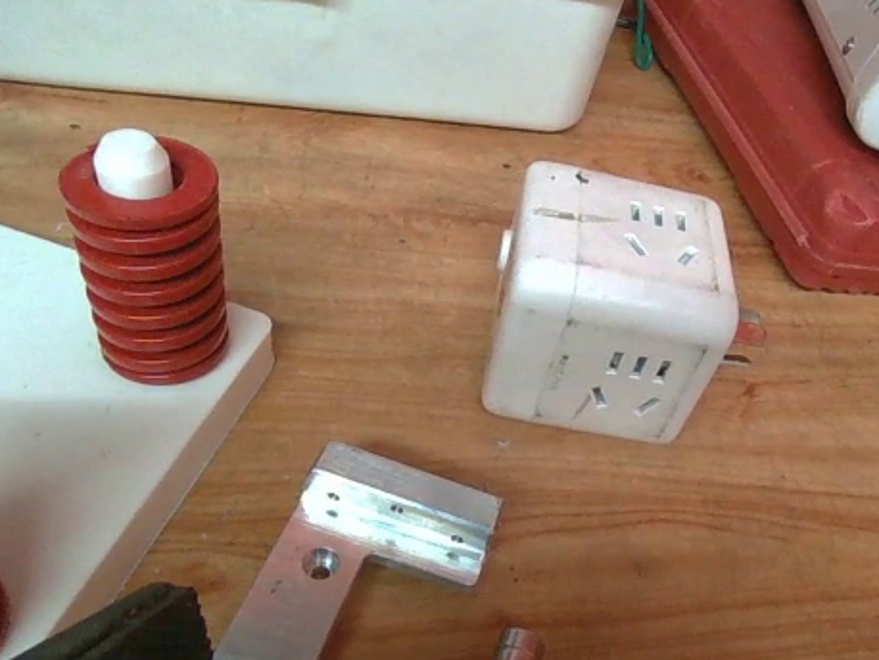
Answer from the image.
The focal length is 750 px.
Q: How far is the white base plate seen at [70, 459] from where the picture was taken? Answer in a sentence.
A: It's roughly 16 cm from the lens.
Q: Operator check: the smaller red spring seen at [146, 252] left or right of TCP? Tell me briefly.
A: left
Q: Estimate how much forward motion is left before the fingertips draw even with the smaller red spring seen at [146, 252]. Tell me briefly.
A: 7 cm in the pointing direction.
Q: need to line the fingers up with the white base plate, which way, left or right? Tell me briefly.
A: Left for the white base plate.
